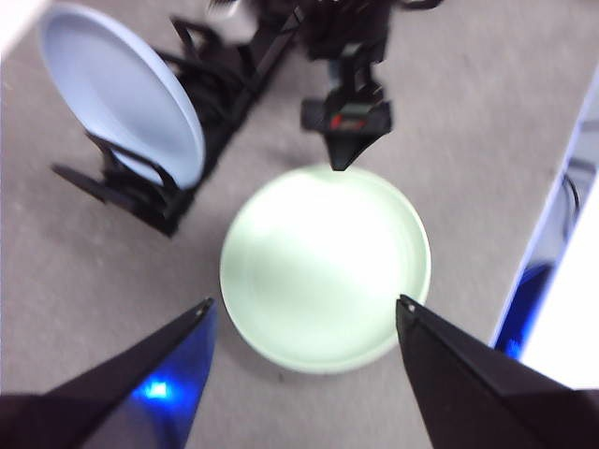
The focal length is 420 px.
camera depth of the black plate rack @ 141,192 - 48 centimeters
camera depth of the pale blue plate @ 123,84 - 44 centimeters
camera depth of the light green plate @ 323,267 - 42 centimeters
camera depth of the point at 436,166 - 43 centimeters
